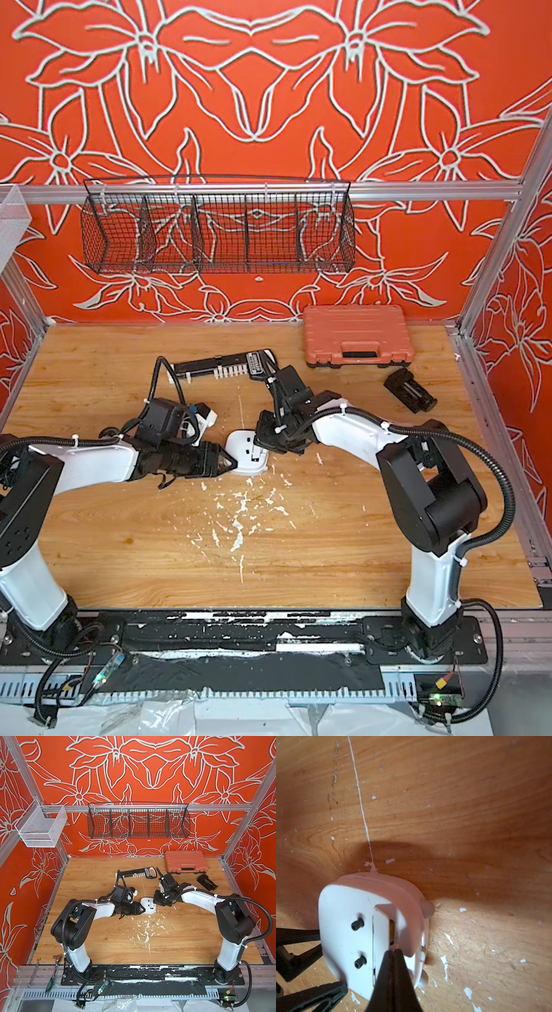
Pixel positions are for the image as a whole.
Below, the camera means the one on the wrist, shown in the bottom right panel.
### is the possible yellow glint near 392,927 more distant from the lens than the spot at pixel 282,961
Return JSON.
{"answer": false}

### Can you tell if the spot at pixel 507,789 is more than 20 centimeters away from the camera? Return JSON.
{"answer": false}

